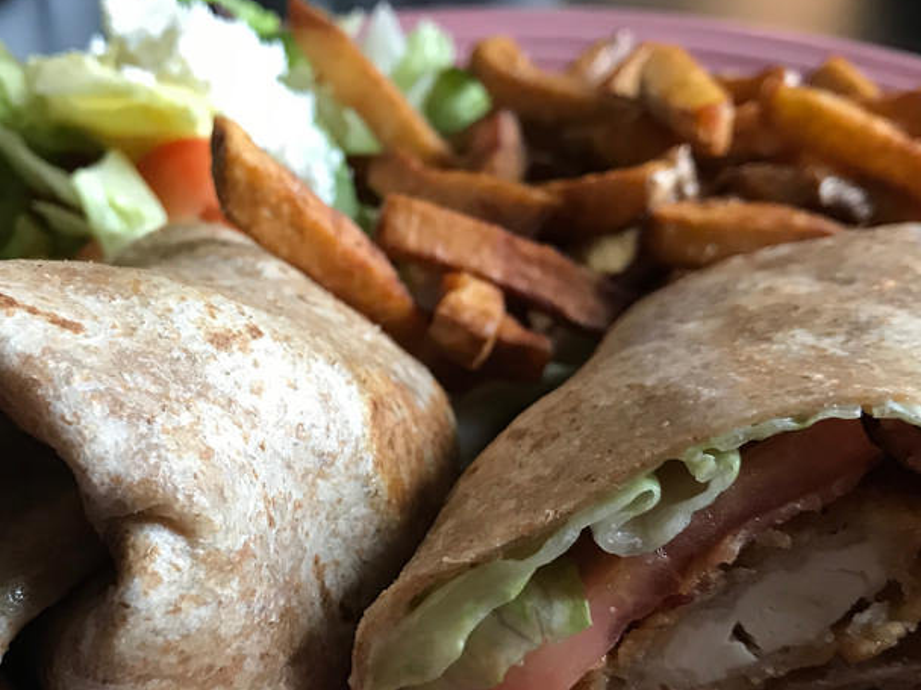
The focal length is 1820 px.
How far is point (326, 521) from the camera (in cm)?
23.6
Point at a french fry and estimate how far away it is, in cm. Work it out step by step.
Location: (493, 257)
Edges: (380, 211), (614, 310)
Size in the image = √((614 − 380)² + (310 − 211)²) = 254 px
True size ≈ 4.2 cm
Distance = focal length × true size ÷ size in the image = 1820 × 4.2 ÷ 254 = 30.1 cm
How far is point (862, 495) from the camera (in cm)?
23.6
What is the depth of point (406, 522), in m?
0.25
